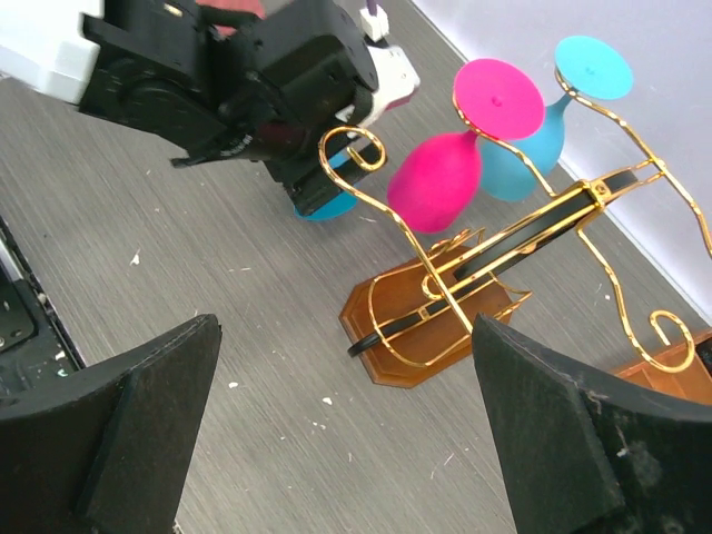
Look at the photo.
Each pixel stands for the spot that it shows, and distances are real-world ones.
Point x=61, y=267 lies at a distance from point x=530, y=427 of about 21.4 in.
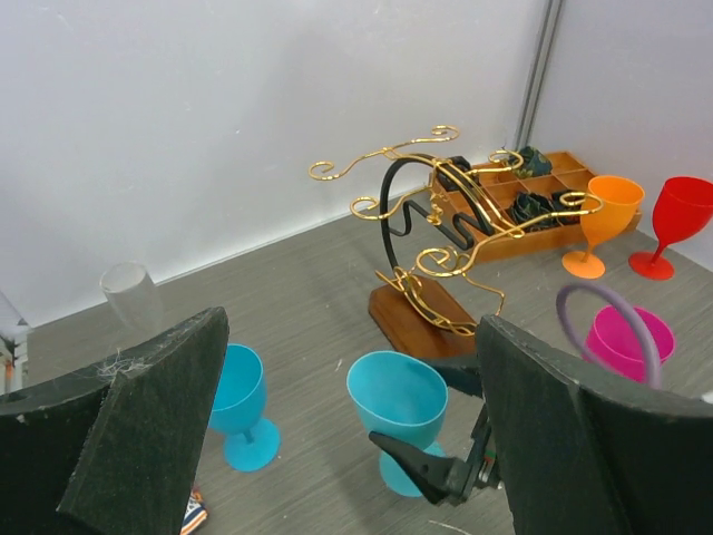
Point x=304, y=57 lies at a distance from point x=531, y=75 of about 22.5 in.
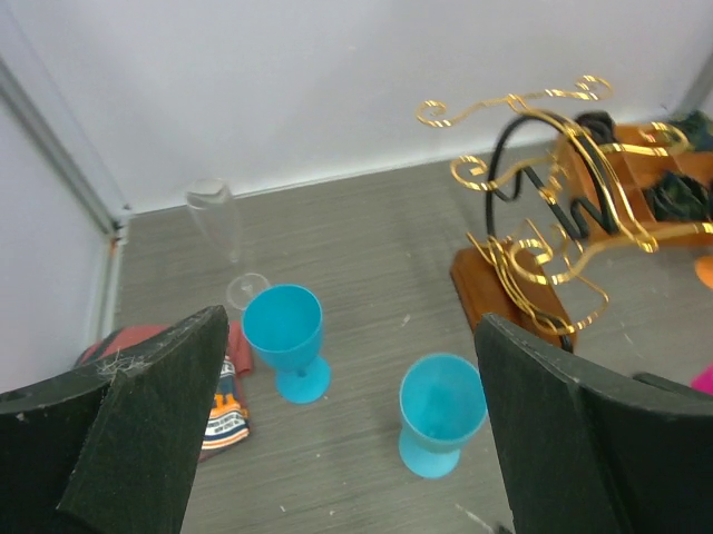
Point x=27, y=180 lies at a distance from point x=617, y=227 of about 28.8 in.
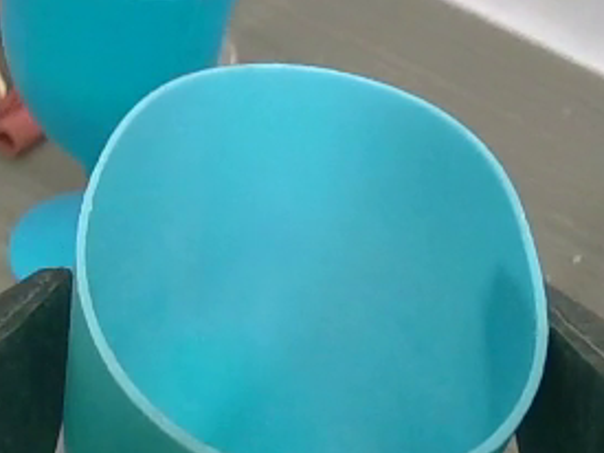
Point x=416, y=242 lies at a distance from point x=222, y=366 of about 2.0 in.
